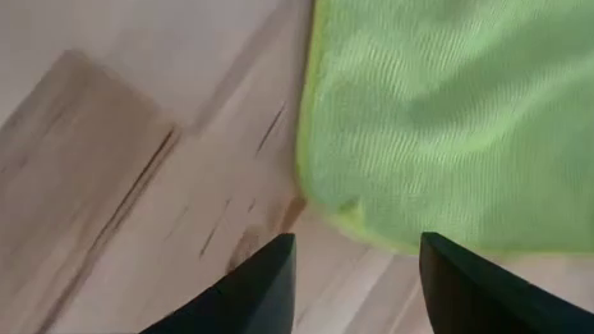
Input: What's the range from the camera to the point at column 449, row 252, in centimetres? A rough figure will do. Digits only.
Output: 9
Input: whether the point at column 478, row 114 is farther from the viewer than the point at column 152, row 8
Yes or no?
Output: yes
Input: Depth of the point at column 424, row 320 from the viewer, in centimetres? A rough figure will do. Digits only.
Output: 17
